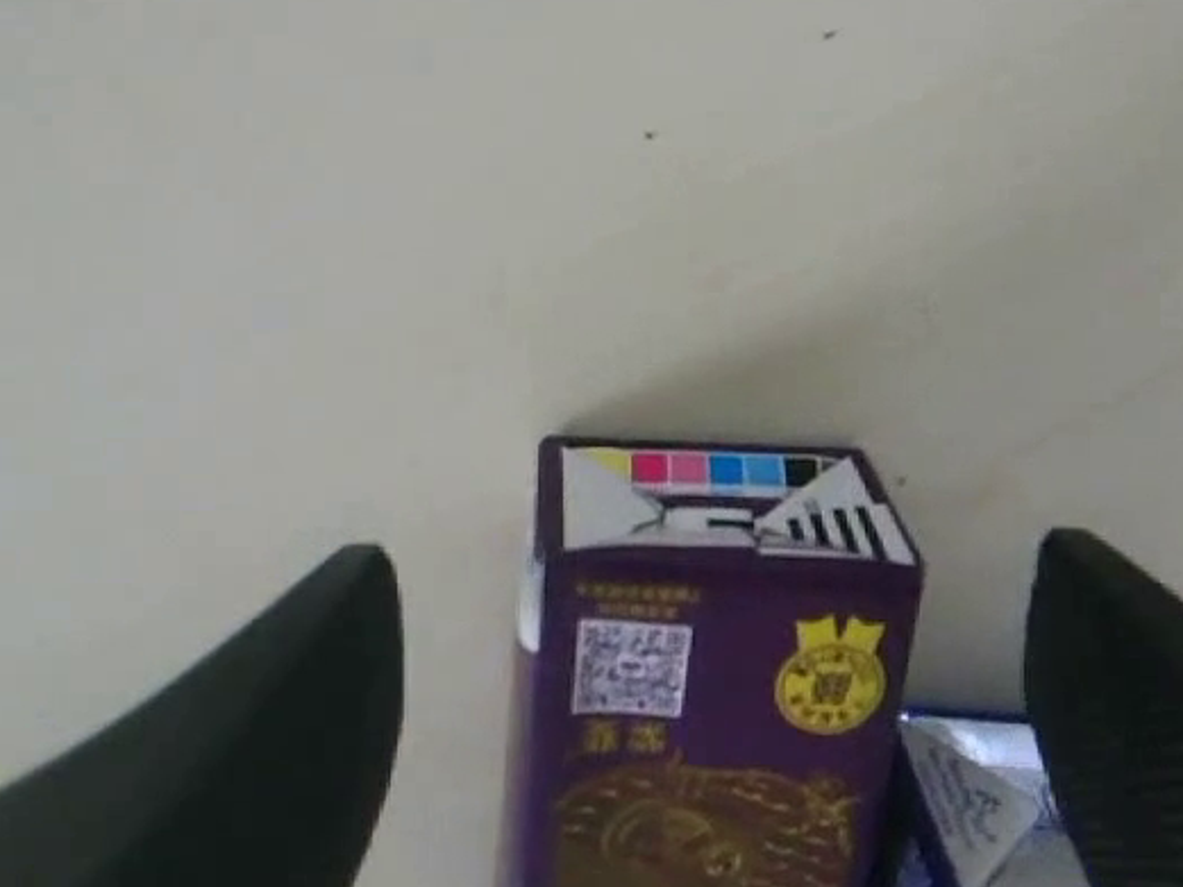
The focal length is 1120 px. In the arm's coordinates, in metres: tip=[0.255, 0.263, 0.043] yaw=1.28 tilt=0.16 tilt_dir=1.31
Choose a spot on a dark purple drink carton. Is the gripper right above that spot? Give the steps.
Dark purple drink carton: pixel (714, 708)
Going straight down, the gripper lands at: (689, 520)
Offset right in the picture ≈ 0.003 m
Offset up in the picture ≈ -0.023 m
Picture right, in the arm's axes = (cos(yaw), sin(yaw)) = (cos(1.28), sin(1.28)) = (0.287, 0.958)
Picture up, in the arm's axes = (-sin(yaw), cos(yaw)) = (-0.958, 0.287)
Move = offset right × picture right + offset up × picture up = 0.003 × (0.287, 0.958) + (-0.023) × (-0.958, 0.287) = (0.023, -0.004) m
Goal = tip + move = (0.255, 0.263) + (0.023, -0.004) = (0.278, 0.259) m
Distance to move = √(0.023² + (-0.004)²) = 0.023 m
Lined up (within 0.02 m)? 0.023 ≥ 0.02, so no
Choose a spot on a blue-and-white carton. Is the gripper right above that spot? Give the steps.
Blue-and-white carton: pixel (975, 820)
Going straight down, the gripper lands at: (689, 520)
Offset right in the picture ≈ 0.042 m
Offset up in the picture ≈ -0.048 m
Picture right, in the arm's axes = (cos(yaw), sin(yaw)) = (cos(1.28), sin(1.28)) = (0.287, 0.958)
Picture up, in the arm's axes = (-sin(yaw), cos(yaw)) = (-0.958, 0.287)
Move = offset right × picture right + offset up × picture up = 0.042 × (0.287, 0.958) + (-0.048) × (-0.958, 0.287) = (0.058, 0.026) m
Goal = tip + move = (0.255, 0.263) + (0.058, 0.026) = (0.313, 0.289) m
Distance to move = √(0.058² + 0.026²) = 0.064 m
Lined up (within 0.02 m)? 0.064 ≥ 0.02, so no
